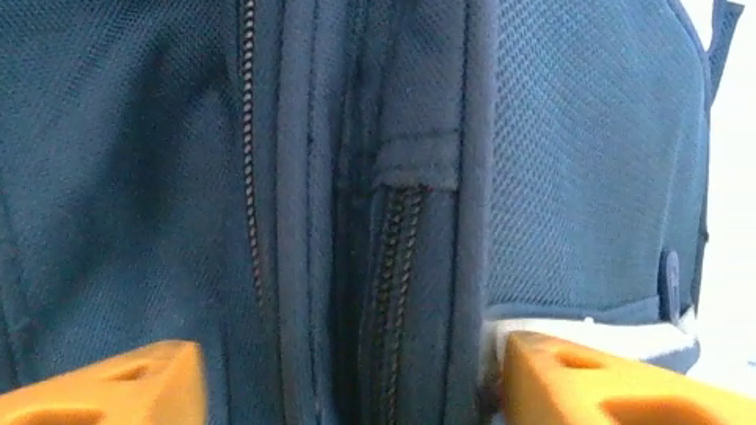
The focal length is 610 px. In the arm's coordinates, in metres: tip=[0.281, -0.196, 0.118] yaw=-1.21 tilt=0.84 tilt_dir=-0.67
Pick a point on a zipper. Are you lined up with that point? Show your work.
Zipper: at (389, 286)
Where the gripper would land if it went straight down: (308, 346)
Gap right in the image ≈ 0.008 m
Gap up in the image ≈ 0.011 m
Image right, in the arm's axes = (cos(yaw), sin(yaw)) = (cos(-1.21), sin(-1.21)) = (0.353, -0.936)
Image up, in the arm's axes = (-sin(yaw), cos(yaw)) = (0.936, 0.353)
Move = gap right * image right + gap up * image up = 0.008 * (0.353, -0.936) + 0.011 * (0.936, 0.353) = (0.013, -0.004) m
New position = tip + move = (0.281, -0.196) + (0.013, -0.004) = (0.294, -0.200) m
Distance to move = sqrt(0.013^2 + (-0.004)^2) = 0.014 m
Lined up (within 0.02 m)? 0.014 < 0.02, so yes
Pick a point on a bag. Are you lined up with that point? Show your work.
Bag: at (317, 77)
Where the gripper would land if it went straight down: (308, 346)
Gap right in the image ≈ -0.006 m
Gap up in the image ≈ 0.043 m
Image right, in the arm's axes = (cos(yaw), sin(yaw)) = (cos(-1.21), sin(-1.21)) = (0.353, -0.936)
Image up, in the arm's axes = (-sin(yaw), cos(yaw)) = (0.936, 0.353)
Move = gap right * image right + gap up * image up = -0.006 * (0.353, -0.936) + 0.043 * (0.936, 0.353) = (0.038, 0.021) m
New position = tip + move = (0.281, -0.196) + (0.038, 0.021) = (0.319, -0.175) m
Distance to move = sqrt(0.038^2 + 0.021^2) = 0.043 m
Lined up (within 0.02 m)? 0.043 >= 0.02, so no
